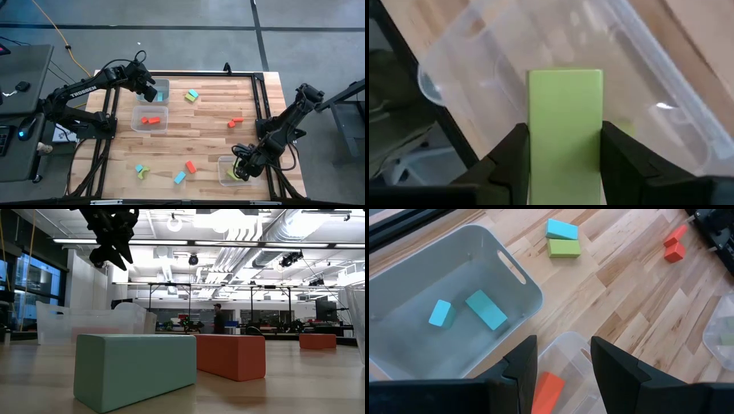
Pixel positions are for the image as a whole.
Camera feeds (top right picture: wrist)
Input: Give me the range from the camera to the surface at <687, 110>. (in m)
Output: Approximately 0.198 meters
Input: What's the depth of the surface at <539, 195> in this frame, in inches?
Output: Approximately 4.0 inches
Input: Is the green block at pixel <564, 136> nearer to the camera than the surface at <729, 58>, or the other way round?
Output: The green block at pixel <564, 136>
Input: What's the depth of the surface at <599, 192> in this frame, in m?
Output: Approximately 0.104 meters
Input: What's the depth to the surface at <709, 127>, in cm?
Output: Approximately 19.6 centimeters
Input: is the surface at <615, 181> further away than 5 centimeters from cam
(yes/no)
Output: Yes
